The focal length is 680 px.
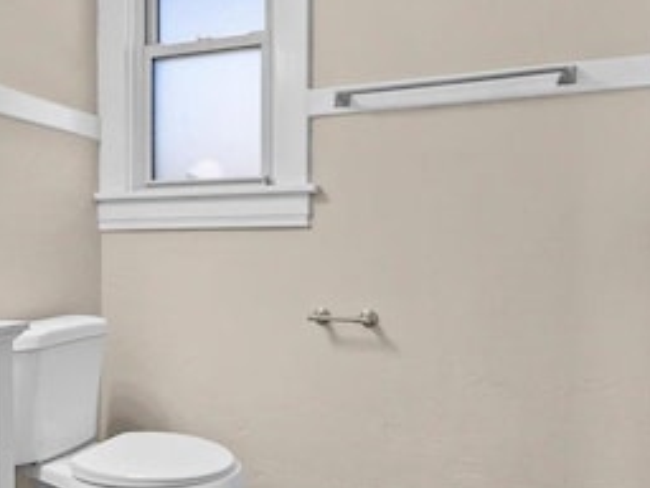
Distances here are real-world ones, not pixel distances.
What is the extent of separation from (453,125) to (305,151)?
1.51 ft

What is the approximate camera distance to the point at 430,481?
6.73ft

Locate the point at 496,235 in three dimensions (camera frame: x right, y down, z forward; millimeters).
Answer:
(489, -25, 1995)

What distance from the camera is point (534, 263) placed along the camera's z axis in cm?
196

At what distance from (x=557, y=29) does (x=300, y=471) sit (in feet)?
5.02

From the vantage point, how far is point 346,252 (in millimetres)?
2135

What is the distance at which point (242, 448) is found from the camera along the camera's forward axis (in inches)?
88.1

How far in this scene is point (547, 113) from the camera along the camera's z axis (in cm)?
195

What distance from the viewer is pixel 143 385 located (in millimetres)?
2338

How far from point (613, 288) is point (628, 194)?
0.26 meters

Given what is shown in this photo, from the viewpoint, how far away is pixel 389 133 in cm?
209

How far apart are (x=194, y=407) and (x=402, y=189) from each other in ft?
3.30

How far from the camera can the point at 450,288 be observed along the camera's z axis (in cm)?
204

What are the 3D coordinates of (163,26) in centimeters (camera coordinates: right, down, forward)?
(-58, -78, 244)

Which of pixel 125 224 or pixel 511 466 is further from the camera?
pixel 125 224

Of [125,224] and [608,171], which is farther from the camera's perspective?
[125,224]

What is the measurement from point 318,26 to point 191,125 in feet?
1.88

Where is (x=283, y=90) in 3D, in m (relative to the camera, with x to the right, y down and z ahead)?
(-0.14, -0.49, 2.18)

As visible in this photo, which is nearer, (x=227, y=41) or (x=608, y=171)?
(x=608, y=171)

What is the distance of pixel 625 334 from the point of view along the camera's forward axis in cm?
189

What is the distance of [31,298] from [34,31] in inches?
32.7
